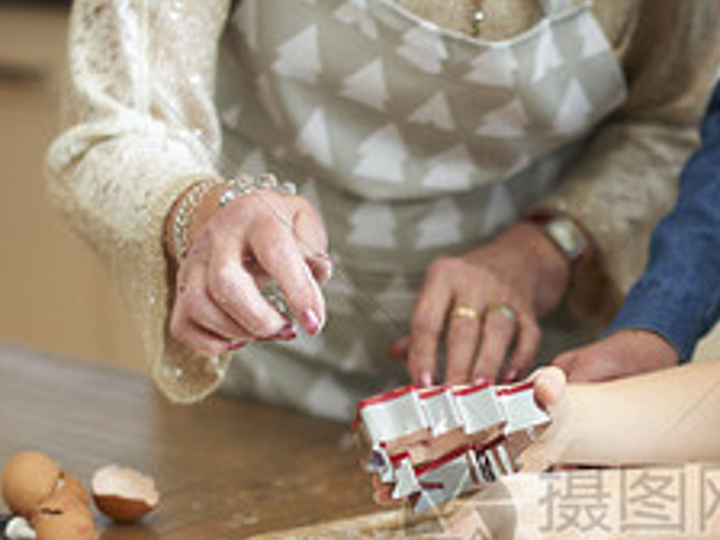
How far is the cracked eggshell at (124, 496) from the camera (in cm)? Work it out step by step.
Endpoints: (90, 494), (160, 494)
Physical size ≈ 5.0 cm
Size in pixels = 160 - 90 = 70 px
Focal length ≈ 1760 px
Distance = focal length * physical size / size in pixels = 1760 * 5.0 / 70 = 125.7 cm
